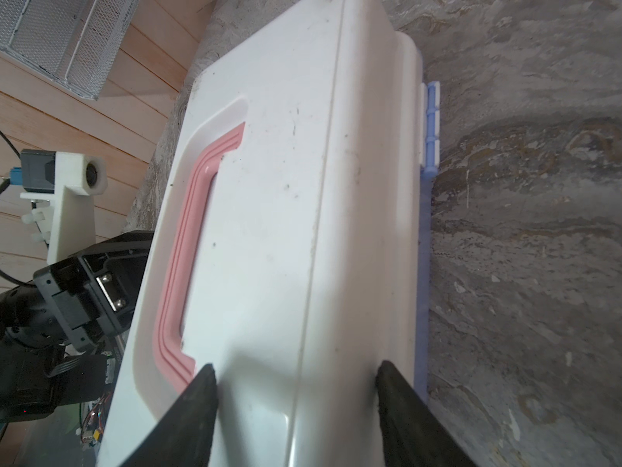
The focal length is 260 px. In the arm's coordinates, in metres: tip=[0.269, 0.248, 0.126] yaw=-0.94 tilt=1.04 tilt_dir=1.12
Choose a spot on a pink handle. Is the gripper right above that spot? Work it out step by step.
Pink handle: at (179, 258)
Going straight down, the gripper lands at: (289, 378)
Error right in the image: about -0.072 m
Error up in the image: about 0.054 m
Image right, in the arm's axes = (cos(yaw), sin(yaw)) = (cos(-0.94), sin(-0.94)) = (0.590, -0.808)
Image up, in the arm's axes = (-sin(yaw), cos(yaw)) = (0.808, 0.590)
Move = error right * image right + error up * image up = -0.072 * (0.590, -0.808) + 0.054 * (0.808, 0.590) = (0.001, 0.090) m
Target = tip + move = (0.269, 0.248) + (0.001, 0.090) = (0.270, 0.338) m
Distance to move = sqrt(0.001^2 + 0.090^2) = 0.090 m
Lined up (within 0.02 m)? 0.090 >= 0.02, so no
